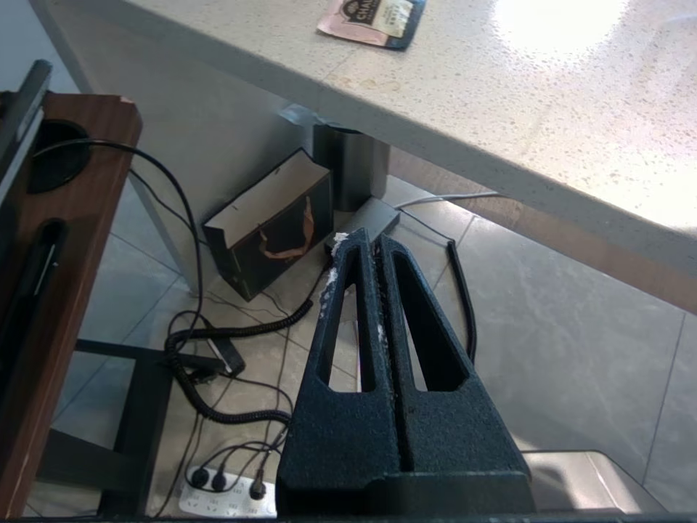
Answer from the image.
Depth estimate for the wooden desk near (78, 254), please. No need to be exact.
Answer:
Roughly 38cm.
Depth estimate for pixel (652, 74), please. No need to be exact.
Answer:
Roughly 44cm.
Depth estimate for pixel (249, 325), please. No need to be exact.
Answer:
Roughly 121cm.
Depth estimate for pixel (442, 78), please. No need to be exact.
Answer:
Roughly 43cm.
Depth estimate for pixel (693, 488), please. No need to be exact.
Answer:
Roughly 105cm.
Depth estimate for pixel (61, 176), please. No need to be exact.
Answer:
Roughly 42cm.
